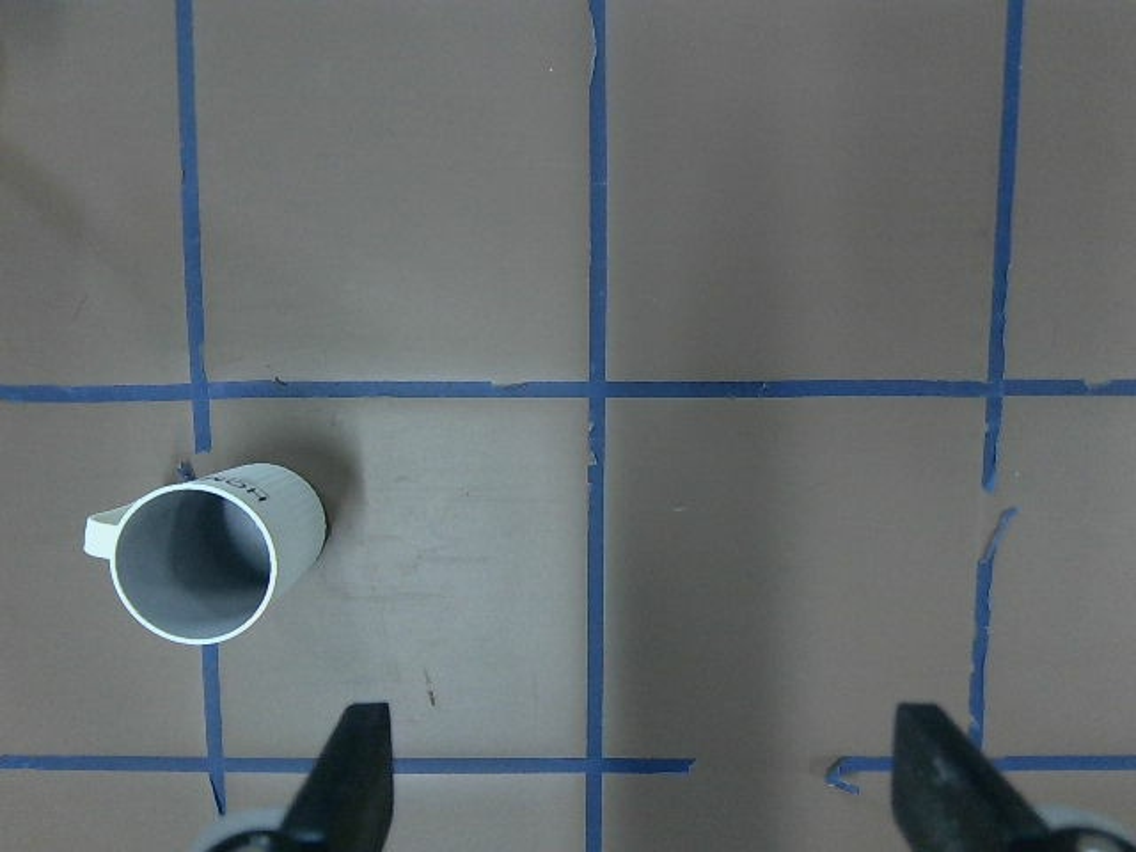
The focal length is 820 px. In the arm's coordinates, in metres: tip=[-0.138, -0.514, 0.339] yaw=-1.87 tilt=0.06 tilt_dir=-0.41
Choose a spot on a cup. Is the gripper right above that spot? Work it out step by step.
Cup: pixel (203, 551)
Going straight down, the gripper lands at: (594, 493)
Error right in the picture ≈ -0.238 m
Error up in the picture ≈ -0.029 m
Picture right, in the arm's axes = (cos(yaw), sin(yaw)) = (cos(-1.87), sin(-1.87)) = (-0.295, -0.956)
Picture up, in the arm's axes = (-sin(yaw), cos(yaw)) = (0.956, -0.295)
Move = error right × picture right + error up × picture up = -0.238 × (-0.295, -0.956) + (-0.029) × (0.956, -0.295) = (0.042, 0.236) m
New position = tip + move = (-0.138, -0.514) + (0.042, 0.236) = (-0.096, -0.278) m
Length of the move = √(0.042² + 0.236²) = 0.240 m
Lined up (within 0.02 m)? 0.240 ≥ 0.02, so no
